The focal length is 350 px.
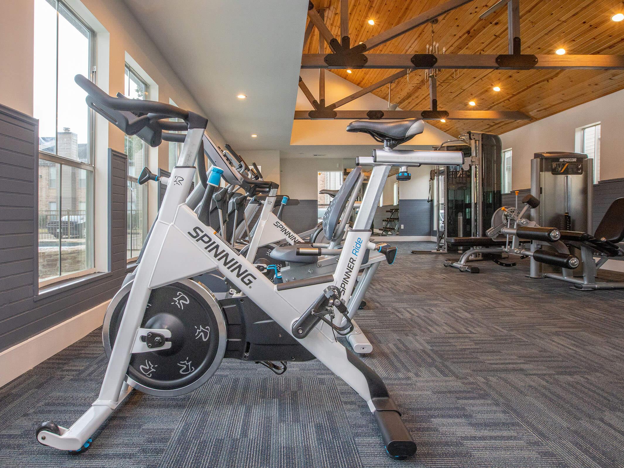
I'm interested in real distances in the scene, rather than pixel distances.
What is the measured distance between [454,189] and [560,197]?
220 centimetres

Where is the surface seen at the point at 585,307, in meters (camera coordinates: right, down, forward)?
(2.36, 0.63, 3.14)

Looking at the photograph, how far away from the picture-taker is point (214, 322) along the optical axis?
1273 millimetres

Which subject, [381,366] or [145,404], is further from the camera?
[381,366]

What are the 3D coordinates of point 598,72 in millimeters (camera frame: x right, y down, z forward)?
(4162, -2342, 5283)

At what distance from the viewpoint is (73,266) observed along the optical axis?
2426mm

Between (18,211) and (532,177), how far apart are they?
5.18 meters

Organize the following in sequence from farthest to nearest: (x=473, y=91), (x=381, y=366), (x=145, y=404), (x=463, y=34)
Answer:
(x=473, y=91) → (x=463, y=34) → (x=381, y=366) → (x=145, y=404)

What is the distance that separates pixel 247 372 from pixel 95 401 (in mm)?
705

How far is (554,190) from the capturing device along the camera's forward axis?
458cm

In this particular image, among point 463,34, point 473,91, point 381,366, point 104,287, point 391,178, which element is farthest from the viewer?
point 391,178

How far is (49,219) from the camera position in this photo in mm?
2167

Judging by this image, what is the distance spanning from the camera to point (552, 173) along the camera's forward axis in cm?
453

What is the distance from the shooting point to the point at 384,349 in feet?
6.96

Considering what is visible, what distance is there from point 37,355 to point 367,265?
70.3 inches

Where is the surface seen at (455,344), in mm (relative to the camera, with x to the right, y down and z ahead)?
(888, 686, 2226)

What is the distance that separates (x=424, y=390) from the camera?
63.3 inches

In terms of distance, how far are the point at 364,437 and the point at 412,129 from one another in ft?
3.60

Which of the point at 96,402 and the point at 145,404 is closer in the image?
the point at 96,402

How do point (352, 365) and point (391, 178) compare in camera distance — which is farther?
point (391, 178)

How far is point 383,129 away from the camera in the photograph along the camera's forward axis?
1301mm

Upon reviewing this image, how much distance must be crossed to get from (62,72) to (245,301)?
213 centimetres

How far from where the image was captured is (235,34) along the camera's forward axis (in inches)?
142
